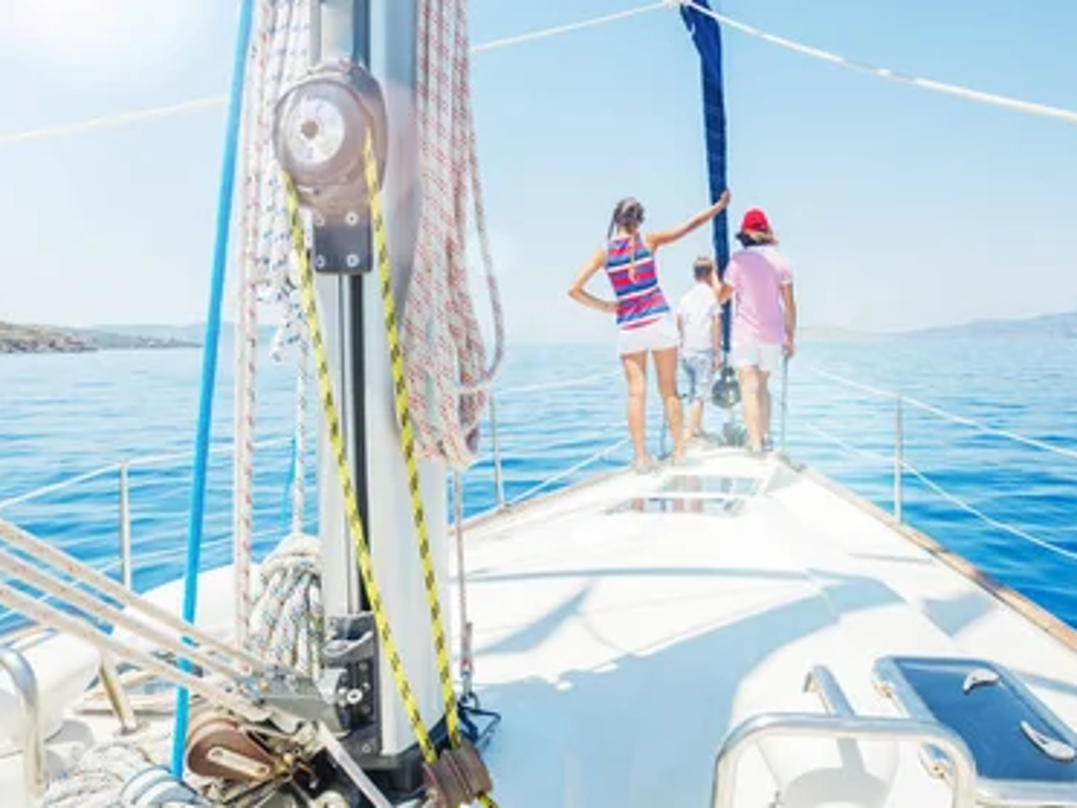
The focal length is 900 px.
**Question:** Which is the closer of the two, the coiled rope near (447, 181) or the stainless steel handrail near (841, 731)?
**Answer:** stainless steel handrail

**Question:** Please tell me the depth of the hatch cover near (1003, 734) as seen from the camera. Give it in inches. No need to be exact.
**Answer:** 74

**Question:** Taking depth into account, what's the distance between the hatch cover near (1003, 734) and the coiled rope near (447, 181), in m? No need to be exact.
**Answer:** 1.58

